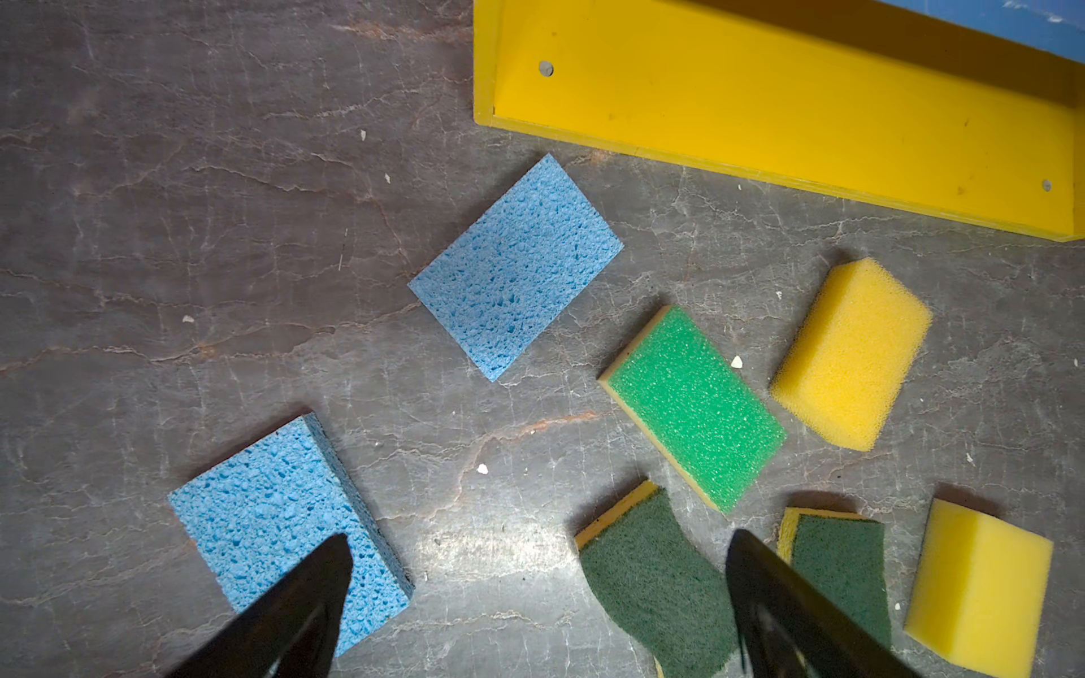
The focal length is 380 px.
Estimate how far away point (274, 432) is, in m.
0.210
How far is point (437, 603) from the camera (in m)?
0.233
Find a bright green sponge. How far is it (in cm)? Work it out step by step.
Position in the image: (672, 382)
Edges: (634, 339), (756, 476)
Apparent size = √((756 - 634)² + (476 - 339)²) = 183 px
Real size ≈ 11.7 cm
Depth = focal length · real size / apparent size = 380 · 11.7 / 183 = 24.3 cm
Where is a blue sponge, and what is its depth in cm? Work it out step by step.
Position in the image: (514, 269)
Edges: (450, 333), (589, 203)
Apparent size = √((589 - 450)² + (333 - 203)²) = 190 px
Real size ≈ 11.8 cm
Depth = focal length · real size / apparent size = 380 · 11.8 / 190 = 23.6 cm
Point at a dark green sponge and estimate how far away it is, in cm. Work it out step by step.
Position in the image: (657, 587)
Edges: (617, 624), (709, 562)
Apparent size = √((709 - 617)² + (624 - 562)²) = 111 px
Real size ≈ 6.7 cm
Depth = focal length · real size / apparent size = 380 · 6.7 / 111 = 22.9 cm
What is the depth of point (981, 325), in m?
0.313
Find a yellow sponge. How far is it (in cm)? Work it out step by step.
Position in the image: (838, 379)
Edges: (814, 430), (893, 278)
Apparent size = √((893 - 814)² + (430 - 278)²) = 171 px
Real size ≈ 11.6 cm
Depth = focal length · real size / apparent size = 380 · 11.6 / 171 = 25.8 cm
